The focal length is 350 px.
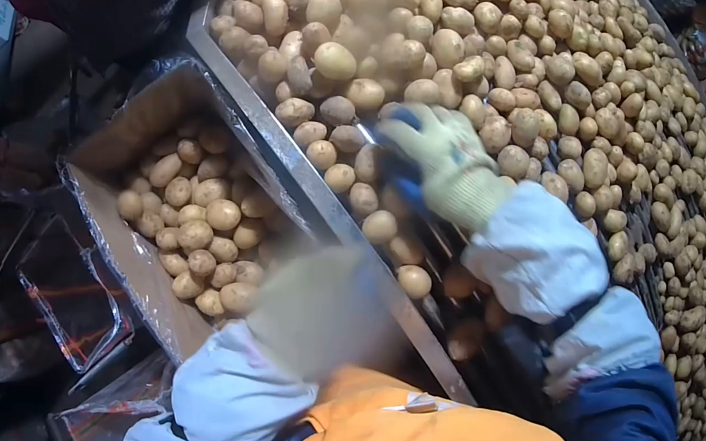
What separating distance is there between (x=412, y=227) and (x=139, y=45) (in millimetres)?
714

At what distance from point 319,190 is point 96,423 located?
81.2 centimetres

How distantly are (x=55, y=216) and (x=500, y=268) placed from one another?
74.0 cm

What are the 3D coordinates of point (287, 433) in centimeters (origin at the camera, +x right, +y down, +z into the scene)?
(-6.0, 22.0, 30.6)

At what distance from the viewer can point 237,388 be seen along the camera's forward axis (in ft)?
0.849

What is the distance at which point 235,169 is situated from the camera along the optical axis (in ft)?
1.774

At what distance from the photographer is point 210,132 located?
52.2 centimetres

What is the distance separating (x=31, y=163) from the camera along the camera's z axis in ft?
1.811

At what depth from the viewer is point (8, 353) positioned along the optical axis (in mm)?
585

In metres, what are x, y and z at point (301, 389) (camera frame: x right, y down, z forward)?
(-0.042, 0.151, 0.283)

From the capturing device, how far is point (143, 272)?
0.434 m

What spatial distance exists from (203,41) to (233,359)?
15.70 inches

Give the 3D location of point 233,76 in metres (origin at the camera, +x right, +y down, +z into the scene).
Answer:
(-0.145, -0.183, 0.392)

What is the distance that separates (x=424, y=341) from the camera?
386mm

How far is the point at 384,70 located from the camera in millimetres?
424

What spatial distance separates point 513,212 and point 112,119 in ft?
1.662

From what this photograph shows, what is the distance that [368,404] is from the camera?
0.307 m
